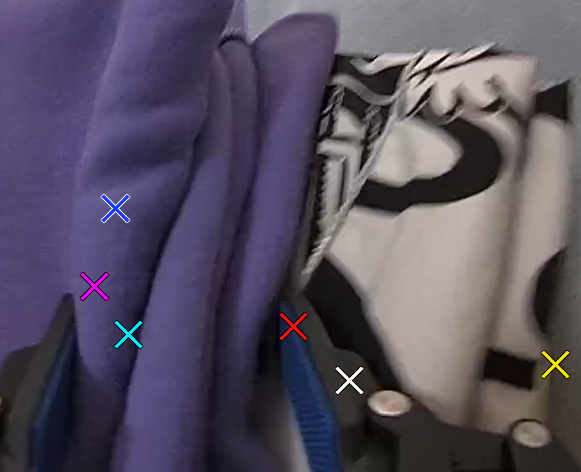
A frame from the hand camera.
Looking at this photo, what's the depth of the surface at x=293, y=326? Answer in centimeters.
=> The camera is 11 cm from the surface at x=293, y=326.
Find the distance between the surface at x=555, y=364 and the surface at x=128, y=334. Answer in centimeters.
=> ~17 cm
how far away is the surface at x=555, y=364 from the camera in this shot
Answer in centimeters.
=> Looks like 18 cm.
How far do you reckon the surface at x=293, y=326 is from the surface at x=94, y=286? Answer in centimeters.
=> Around 5 cm.
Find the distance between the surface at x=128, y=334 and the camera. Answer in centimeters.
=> 11 cm or so.
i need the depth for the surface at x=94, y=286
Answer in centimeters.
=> Roughly 11 cm.
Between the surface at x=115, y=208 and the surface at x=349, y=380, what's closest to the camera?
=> The surface at x=349, y=380 is the nearer one.
